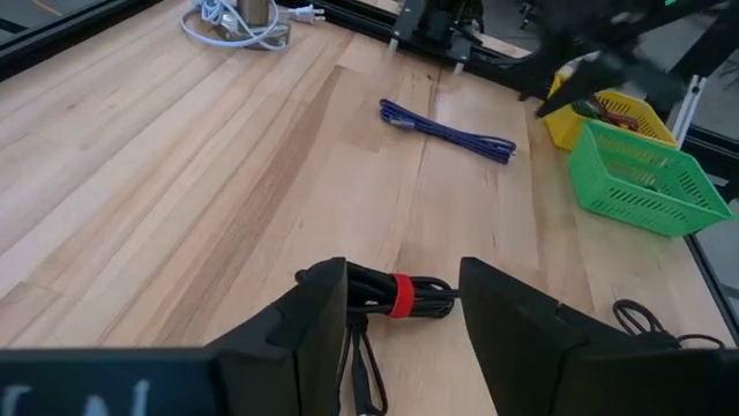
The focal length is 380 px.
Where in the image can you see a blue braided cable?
(448, 131)

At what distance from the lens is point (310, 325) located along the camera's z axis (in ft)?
0.22

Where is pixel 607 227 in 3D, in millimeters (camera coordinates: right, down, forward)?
(268, 18, 423)

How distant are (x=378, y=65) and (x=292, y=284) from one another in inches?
14.53

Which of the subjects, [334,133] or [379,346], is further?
[334,133]

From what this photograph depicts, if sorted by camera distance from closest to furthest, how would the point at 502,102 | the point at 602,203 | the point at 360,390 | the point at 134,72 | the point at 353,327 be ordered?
the point at 360,390 < the point at 353,327 < the point at 134,72 < the point at 602,203 < the point at 502,102

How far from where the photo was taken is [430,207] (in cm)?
36.8

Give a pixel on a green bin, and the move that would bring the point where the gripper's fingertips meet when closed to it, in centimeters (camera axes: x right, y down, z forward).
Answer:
(641, 175), offset (34.5, -6.7, 37.9)

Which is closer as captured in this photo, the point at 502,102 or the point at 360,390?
the point at 360,390

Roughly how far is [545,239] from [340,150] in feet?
0.76

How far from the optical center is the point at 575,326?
65 millimetres

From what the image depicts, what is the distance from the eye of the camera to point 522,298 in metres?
0.08

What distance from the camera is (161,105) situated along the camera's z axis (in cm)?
36.5

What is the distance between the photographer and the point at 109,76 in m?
0.37

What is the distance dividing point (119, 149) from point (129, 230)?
0.09 metres

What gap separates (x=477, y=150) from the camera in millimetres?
447

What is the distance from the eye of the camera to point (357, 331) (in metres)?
0.26

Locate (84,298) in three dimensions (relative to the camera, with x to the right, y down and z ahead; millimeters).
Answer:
(-182, 55, 234)

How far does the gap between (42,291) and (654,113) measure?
68.4 centimetres
